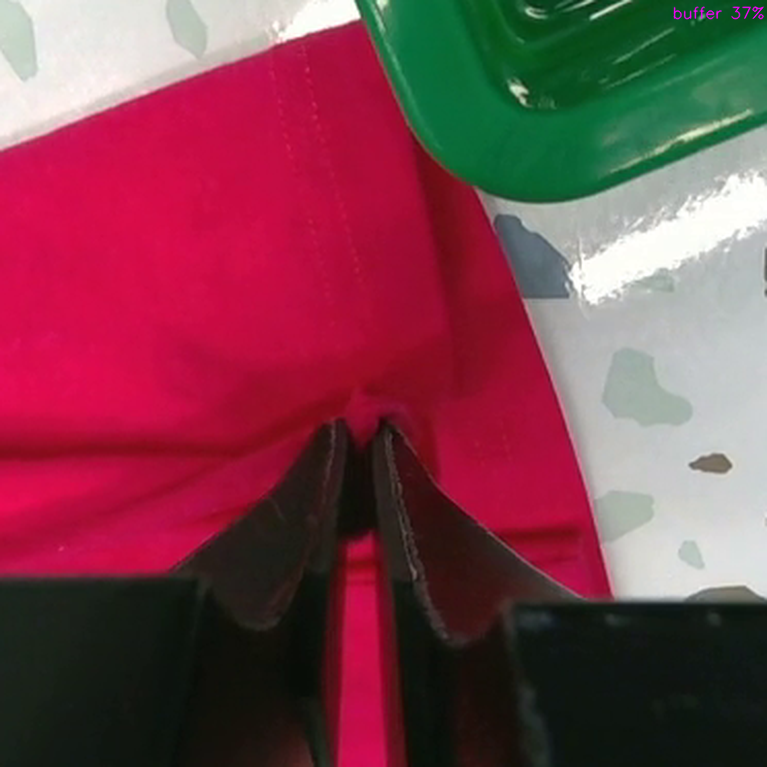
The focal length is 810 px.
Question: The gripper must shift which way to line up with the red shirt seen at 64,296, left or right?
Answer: left

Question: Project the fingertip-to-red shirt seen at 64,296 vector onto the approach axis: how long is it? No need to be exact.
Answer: 40 mm

